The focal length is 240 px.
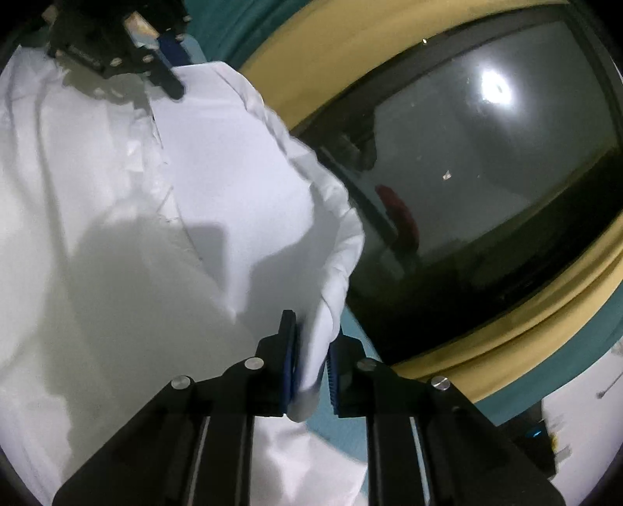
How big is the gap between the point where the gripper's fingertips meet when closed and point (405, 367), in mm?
601

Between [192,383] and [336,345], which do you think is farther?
[336,345]

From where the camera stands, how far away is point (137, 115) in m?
0.123

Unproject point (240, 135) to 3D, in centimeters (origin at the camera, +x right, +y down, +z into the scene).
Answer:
(-5.6, -10.0, 16.6)

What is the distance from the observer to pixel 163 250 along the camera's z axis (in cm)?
11.7

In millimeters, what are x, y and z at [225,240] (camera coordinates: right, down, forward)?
(-55, -13, 147)

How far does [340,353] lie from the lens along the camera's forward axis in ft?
0.282

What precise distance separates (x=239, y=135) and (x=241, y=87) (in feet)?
0.156

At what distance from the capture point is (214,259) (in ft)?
0.449

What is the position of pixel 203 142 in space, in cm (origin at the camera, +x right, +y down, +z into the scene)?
(-8.4, -9.3, 15.6)

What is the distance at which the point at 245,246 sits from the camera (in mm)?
153

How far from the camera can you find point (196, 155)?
0.501 feet

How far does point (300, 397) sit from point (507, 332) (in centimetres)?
61.5

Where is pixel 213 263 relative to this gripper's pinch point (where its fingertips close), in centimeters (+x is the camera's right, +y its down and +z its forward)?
(-5.9, -3.5, 0.7)

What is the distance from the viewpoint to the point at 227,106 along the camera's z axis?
16.1cm

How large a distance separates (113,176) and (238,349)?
0.428ft

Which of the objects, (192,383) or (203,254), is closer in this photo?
(192,383)

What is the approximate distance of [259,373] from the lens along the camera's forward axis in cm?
7.3

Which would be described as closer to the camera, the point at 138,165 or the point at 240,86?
the point at 138,165

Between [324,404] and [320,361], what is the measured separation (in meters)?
0.071

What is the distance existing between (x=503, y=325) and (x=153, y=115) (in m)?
0.763

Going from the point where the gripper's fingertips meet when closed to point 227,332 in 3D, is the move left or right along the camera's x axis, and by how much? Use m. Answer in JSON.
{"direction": "left", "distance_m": 0.046}

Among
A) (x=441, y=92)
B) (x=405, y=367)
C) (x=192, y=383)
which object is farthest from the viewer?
(x=405, y=367)

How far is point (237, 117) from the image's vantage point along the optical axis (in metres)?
0.165

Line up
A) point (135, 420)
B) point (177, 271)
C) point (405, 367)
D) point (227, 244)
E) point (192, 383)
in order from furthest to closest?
point (405, 367), point (227, 244), point (177, 271), point (192, 383), point (135, 420)

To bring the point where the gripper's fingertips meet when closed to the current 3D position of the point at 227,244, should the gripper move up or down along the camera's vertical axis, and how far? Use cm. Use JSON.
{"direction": "up", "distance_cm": 4.7}

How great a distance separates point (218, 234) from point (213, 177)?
4.7 cm
